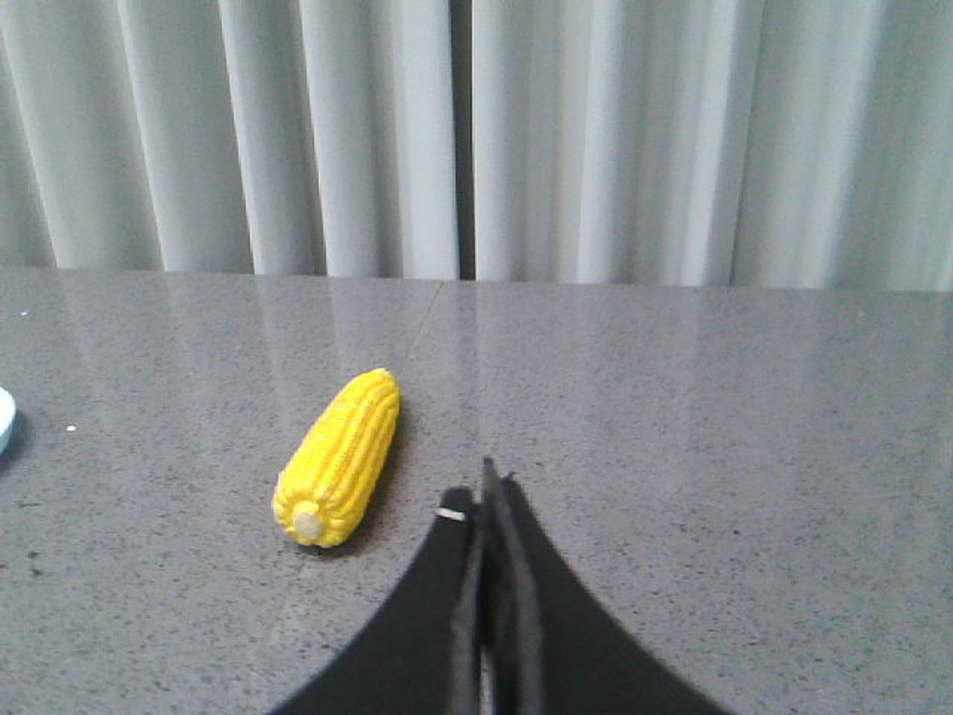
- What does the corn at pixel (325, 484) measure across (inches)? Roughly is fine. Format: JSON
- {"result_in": 2}
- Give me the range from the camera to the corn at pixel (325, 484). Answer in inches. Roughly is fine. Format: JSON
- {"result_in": 15}
